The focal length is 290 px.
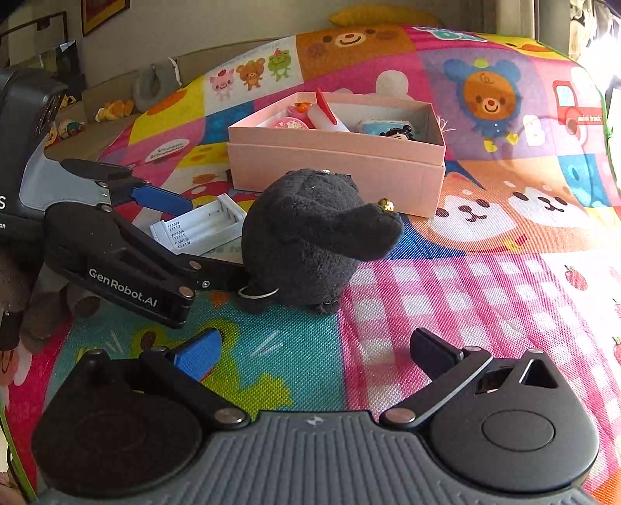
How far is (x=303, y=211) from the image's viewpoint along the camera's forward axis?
0.109 m

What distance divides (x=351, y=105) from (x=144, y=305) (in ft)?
1.238

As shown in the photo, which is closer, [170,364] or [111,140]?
[170,364]

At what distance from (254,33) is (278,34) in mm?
135

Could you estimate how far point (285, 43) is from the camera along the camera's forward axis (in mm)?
427

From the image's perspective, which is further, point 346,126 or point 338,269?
point 346,126

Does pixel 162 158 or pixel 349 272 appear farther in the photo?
pixel 162 158

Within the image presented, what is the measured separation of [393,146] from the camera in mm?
214

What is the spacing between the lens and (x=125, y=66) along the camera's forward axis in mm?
1307

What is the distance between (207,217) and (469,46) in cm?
46.8

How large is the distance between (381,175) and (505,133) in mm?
288

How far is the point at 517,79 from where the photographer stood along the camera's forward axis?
295mm

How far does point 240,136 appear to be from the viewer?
9.70 inches

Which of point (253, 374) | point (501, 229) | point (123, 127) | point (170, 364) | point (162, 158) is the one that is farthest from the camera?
point (123, 127)

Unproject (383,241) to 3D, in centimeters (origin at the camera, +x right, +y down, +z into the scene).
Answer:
(2.4, -0.7, 9.7)

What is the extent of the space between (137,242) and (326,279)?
98mm

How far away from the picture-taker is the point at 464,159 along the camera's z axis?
36.0cm

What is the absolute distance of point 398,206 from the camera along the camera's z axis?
0.809ft

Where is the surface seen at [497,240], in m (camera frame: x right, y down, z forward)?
(0.165, -0.019, 0.223)

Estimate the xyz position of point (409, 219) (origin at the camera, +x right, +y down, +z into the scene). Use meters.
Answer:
(0.084, -0.037, 0.244)

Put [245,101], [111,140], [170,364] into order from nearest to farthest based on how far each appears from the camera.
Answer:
[170,364]
[245,101]
[111,140]

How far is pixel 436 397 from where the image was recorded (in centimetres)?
6.3

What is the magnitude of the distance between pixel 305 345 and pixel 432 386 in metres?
0.096
